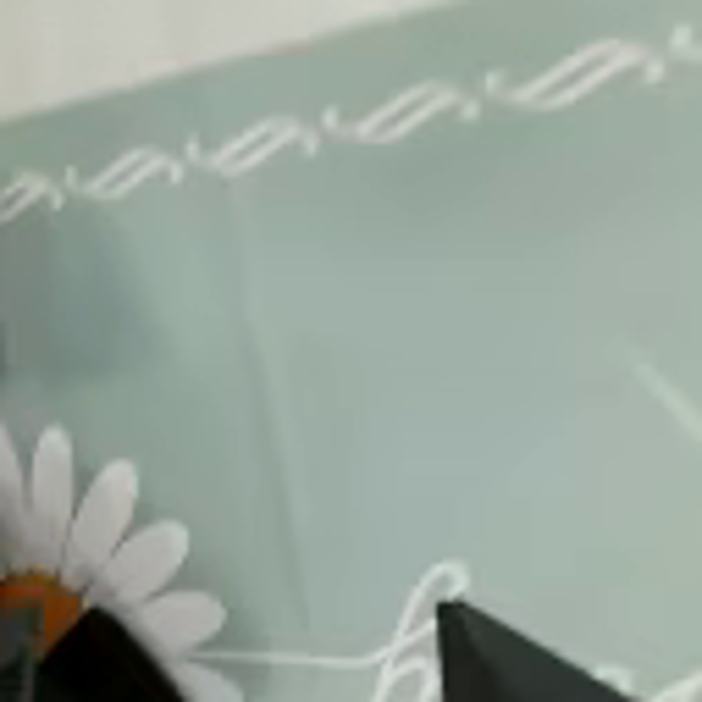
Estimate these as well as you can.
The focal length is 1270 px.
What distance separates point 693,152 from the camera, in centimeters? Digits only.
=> 22.9
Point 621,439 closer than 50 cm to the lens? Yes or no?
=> yes
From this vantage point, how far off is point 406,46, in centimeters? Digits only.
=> 25.1
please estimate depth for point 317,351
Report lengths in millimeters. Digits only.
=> 274
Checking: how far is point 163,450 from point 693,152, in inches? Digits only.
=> 5.5
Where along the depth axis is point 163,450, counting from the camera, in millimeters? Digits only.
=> 300
